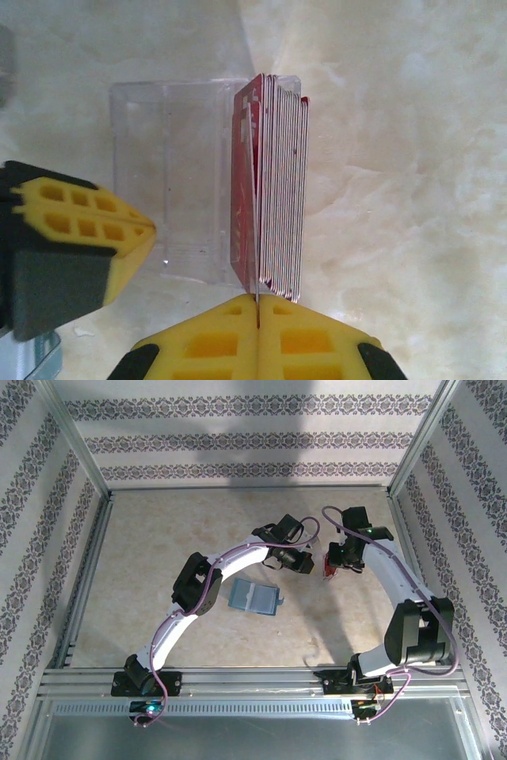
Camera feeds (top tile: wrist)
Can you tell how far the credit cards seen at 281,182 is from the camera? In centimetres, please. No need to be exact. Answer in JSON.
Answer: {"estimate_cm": 13}
